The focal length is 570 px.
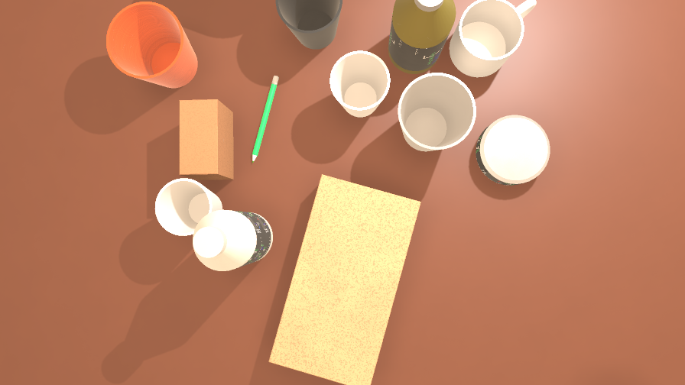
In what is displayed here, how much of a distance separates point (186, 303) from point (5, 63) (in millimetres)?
402

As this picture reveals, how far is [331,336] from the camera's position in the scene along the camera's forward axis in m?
0.668

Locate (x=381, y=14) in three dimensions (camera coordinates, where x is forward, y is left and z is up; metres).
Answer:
(0.744, -0.050, 0.232)

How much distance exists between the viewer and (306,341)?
0.669m

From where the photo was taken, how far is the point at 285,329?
67.0cm

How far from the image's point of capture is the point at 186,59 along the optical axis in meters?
0.679

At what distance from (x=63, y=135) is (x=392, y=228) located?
0.450m

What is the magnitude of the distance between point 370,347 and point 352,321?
0.037m

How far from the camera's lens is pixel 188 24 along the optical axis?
2.470 ft

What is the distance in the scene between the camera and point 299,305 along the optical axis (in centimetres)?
67.1

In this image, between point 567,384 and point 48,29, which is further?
point 48,29

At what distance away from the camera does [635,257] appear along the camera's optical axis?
2.346 feet

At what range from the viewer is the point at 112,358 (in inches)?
28.83

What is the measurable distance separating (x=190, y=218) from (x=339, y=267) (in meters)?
0.208

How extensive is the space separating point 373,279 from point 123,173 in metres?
0.355

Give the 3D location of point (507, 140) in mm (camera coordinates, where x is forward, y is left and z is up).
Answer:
(694, -201, 64)

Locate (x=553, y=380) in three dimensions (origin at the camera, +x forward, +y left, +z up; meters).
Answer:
(0.711, -0.262, -0.234)

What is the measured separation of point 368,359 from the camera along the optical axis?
0.665m

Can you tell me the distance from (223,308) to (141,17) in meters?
0.370
